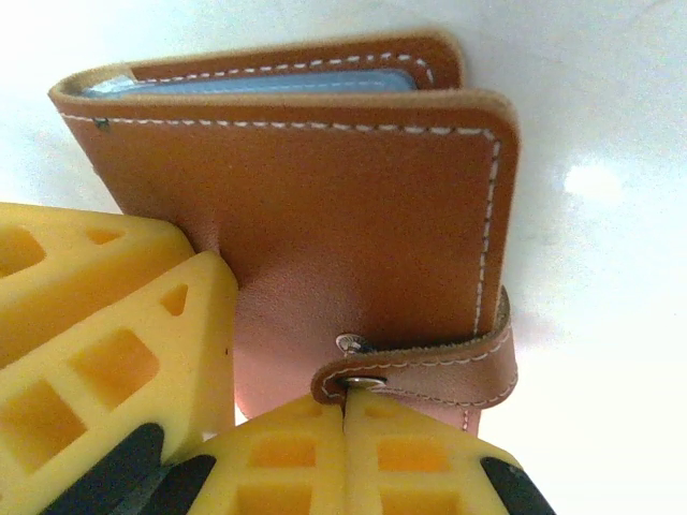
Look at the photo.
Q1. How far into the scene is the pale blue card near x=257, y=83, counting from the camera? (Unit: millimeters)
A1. About 67 millimeters

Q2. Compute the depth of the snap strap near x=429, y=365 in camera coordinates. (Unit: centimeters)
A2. About 7.6 centimeters

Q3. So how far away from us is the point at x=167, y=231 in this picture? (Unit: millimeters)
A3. About 84 millimeters

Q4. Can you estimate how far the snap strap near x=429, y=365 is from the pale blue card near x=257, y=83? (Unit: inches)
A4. About 2.2 inches

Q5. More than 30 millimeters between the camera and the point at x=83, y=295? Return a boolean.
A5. True

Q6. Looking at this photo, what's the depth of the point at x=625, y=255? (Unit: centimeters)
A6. About 6.8 centimeters

